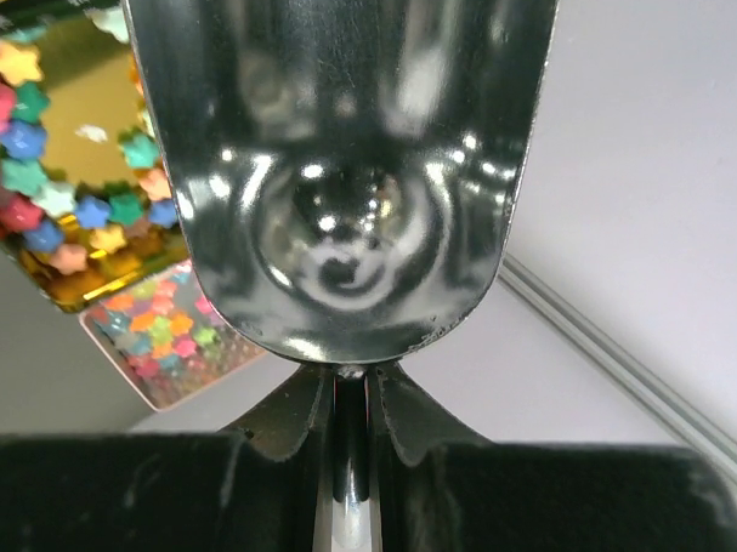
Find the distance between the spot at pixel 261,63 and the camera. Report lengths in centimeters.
I'd estimate 7.3 centimeters.
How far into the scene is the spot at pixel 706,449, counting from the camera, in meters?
Maybe 0.508 meters.
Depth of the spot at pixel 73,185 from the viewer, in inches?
The spot at pixel 73,185 sits about 11.8 inches away.
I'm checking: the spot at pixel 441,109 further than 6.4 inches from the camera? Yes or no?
no
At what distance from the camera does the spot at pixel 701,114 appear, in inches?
It's roughly 14.9 inches from the lens.
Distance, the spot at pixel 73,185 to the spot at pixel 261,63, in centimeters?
I'd say 28.6 centimeters.
